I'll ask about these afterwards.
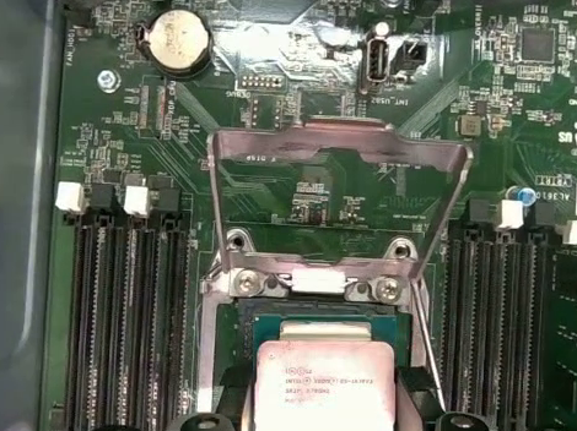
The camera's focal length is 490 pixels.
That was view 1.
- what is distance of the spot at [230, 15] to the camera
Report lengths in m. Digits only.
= 0.165
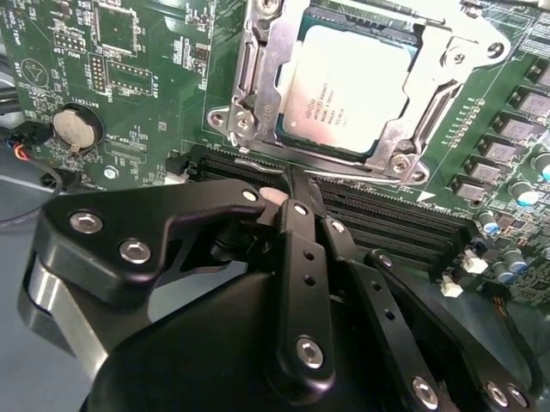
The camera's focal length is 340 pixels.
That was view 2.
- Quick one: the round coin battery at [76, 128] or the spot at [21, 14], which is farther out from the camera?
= round coin battery at [76, 128]
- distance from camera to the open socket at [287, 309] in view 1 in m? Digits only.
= 0.158
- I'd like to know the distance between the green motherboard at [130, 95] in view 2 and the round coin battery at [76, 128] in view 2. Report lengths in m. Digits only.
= 0.033
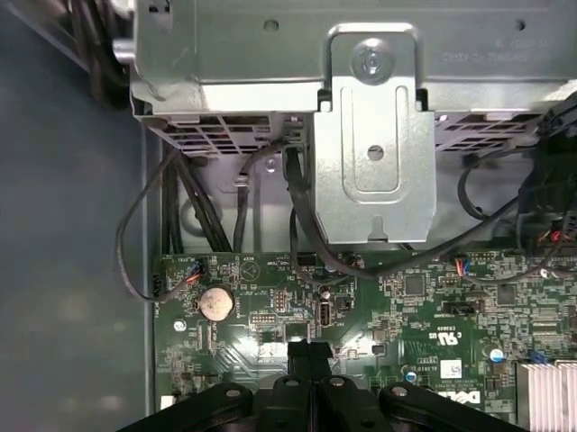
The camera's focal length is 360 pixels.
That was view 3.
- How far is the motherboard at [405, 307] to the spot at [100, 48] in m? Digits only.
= 0.209
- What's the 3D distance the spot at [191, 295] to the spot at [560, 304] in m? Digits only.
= 0.234
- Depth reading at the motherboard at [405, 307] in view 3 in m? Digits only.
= 0.224
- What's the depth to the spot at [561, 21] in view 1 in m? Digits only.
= 0.165
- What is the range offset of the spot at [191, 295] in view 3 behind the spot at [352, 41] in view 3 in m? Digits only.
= 0.082
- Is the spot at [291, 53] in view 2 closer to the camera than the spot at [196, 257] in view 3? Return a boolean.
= true
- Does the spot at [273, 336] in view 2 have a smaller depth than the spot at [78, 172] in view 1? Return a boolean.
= true
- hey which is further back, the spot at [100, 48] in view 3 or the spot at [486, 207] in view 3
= spot at [486, 207] in view 3
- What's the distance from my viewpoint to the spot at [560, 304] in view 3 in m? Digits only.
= 0.224
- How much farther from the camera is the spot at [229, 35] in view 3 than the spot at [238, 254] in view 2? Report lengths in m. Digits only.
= 0.030
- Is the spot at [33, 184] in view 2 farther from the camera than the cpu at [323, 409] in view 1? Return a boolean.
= true
